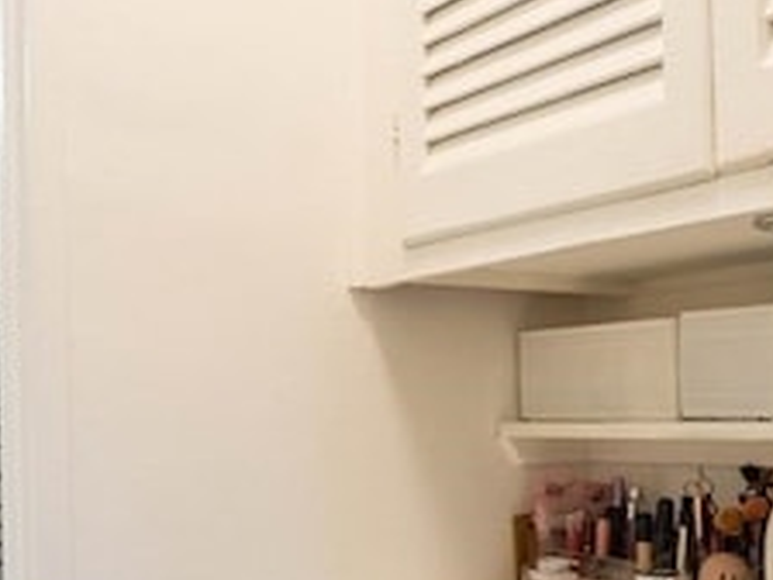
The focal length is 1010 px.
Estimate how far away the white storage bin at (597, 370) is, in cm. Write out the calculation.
Edge pixels: (516, 374), (677, 369)
True size ≈ 20.8 cm
Size in pixels = √((677 − 516)² + (374 − 369)²) = 161 px
Distance from the camera = focal length × true size / size in pixels = 1010 × 20.8 / 161 = 130.5 cm
